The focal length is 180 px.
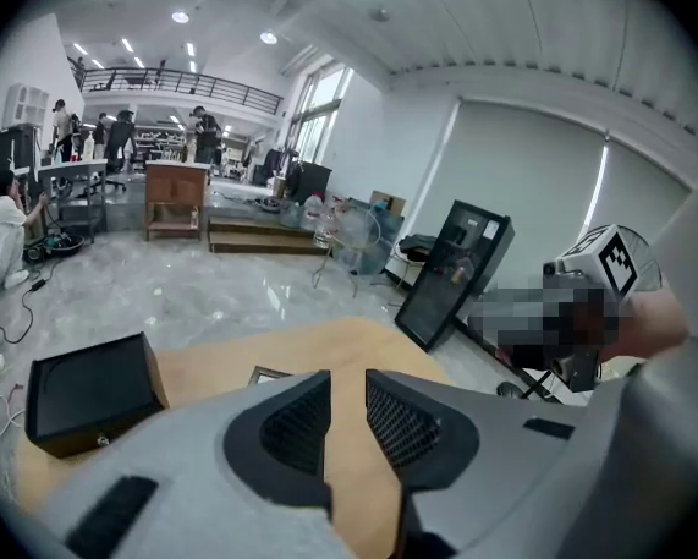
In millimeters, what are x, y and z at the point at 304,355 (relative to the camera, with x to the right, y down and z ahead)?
(-106, 184, 421)

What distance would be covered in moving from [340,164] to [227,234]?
2.409 meters

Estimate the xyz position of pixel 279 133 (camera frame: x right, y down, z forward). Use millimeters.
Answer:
(-2494, -5283, 5412)

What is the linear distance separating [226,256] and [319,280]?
0.946 metres

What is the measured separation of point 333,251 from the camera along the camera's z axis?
2.439 meters

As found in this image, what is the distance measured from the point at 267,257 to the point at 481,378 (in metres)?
2.282

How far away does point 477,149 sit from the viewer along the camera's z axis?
165.2 centimetres

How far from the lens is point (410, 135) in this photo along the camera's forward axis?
80.47 inches

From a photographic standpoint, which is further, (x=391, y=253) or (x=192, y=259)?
(x=391, y=253)

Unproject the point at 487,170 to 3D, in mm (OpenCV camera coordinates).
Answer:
(1560, -1227, 1625)

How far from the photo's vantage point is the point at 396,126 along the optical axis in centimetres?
216.9

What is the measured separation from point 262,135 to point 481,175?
8.454 m

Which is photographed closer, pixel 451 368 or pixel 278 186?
pixel 451 368

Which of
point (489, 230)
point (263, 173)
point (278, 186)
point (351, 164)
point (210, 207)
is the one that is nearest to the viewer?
point (489, 230)

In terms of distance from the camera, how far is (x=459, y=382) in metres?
1.122

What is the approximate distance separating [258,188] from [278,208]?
3.438 metres

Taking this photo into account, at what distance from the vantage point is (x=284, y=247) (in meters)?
2.021

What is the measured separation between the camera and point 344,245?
88.98 inches

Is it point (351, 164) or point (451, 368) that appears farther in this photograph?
point (351, 164)

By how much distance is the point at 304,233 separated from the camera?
244.4 centimetres

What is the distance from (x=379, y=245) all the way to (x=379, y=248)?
0.174 ft

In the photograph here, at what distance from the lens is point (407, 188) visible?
2179 millimetres

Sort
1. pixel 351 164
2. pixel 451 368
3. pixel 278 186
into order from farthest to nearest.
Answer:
pixel 278 186 > pixel 351 164 > pixel 451 368
